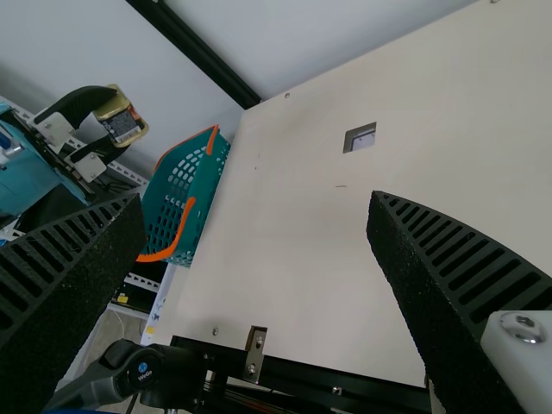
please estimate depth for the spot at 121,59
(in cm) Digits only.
94.1

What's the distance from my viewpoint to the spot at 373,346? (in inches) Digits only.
16.4

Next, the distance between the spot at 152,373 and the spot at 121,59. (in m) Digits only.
0.834

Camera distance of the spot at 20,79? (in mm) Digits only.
1133

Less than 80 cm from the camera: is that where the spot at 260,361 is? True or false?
true

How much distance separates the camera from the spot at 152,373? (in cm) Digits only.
49.6

